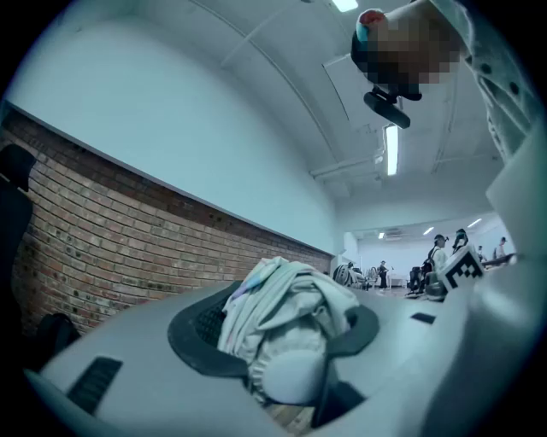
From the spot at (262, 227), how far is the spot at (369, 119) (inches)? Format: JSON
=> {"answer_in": 75.0}
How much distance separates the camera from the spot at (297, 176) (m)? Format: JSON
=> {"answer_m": 1.950}
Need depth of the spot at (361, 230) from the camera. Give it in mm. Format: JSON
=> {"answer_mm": 3095}
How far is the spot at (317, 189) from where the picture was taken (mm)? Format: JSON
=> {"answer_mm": 2587}
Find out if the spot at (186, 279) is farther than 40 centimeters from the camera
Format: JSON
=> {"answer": true}
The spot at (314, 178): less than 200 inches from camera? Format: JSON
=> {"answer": true}
